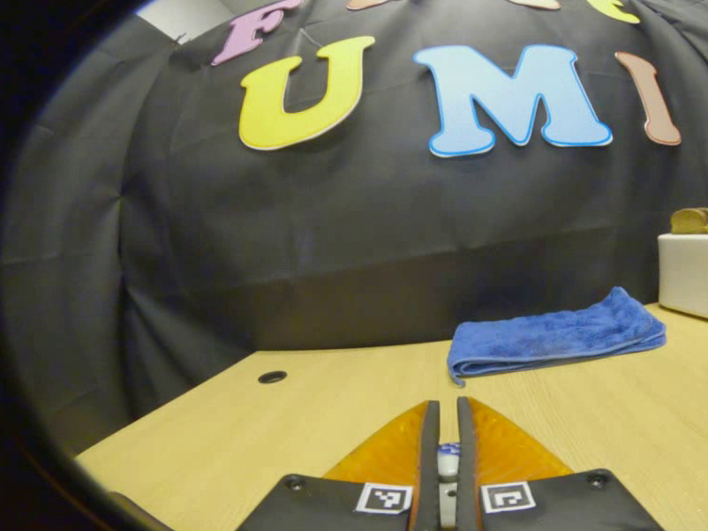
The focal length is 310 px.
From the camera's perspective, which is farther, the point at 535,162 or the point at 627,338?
the point at 535,162

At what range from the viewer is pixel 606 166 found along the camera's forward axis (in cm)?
39.8

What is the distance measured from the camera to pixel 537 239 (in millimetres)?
460

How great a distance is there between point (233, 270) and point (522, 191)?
610 millimetres

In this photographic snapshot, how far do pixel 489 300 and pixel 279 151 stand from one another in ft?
1.79

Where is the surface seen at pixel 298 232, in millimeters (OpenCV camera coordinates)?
(-110, -73, 582)

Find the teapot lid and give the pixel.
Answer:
(448,463)

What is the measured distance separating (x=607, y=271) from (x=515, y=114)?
40.0 cm

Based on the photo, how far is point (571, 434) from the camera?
18.9 centimetres

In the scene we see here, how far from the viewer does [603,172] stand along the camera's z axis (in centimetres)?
40.2

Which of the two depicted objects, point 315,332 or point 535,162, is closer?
point 535,162

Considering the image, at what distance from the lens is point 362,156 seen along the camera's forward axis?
1.762ft

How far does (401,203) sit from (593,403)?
1.517ft

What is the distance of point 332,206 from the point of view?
0.56 metres

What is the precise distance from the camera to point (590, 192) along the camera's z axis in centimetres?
41.6

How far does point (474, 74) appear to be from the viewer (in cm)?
46.0

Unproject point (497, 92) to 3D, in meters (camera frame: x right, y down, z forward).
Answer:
(0.249, -0.393, 0.449)

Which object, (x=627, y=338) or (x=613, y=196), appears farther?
(x=613, y=196)
